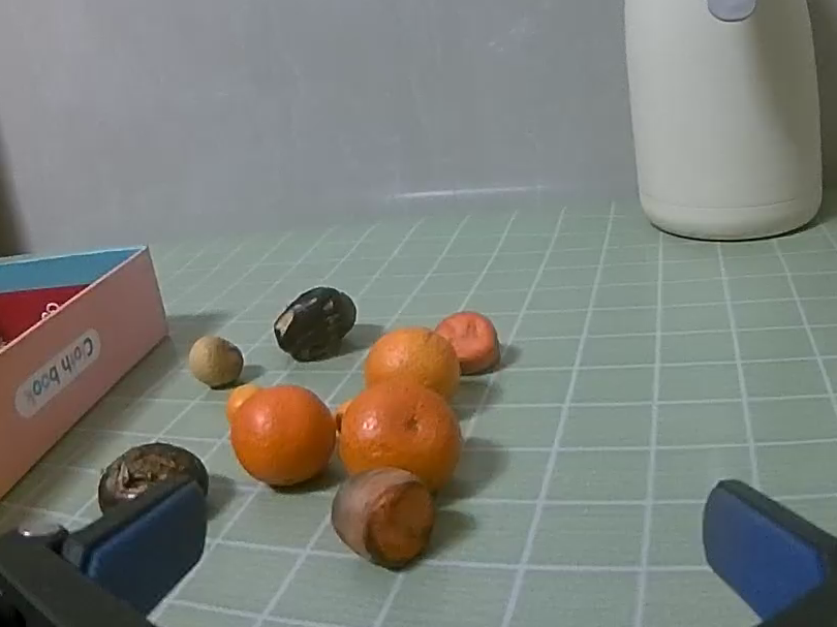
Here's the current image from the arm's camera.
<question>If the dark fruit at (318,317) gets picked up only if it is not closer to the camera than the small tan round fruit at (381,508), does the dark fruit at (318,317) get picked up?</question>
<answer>yes</answer>
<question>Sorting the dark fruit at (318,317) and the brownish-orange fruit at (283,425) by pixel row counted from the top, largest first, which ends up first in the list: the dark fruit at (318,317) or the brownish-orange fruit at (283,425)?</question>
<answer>the brownish-orange fruit</answer>
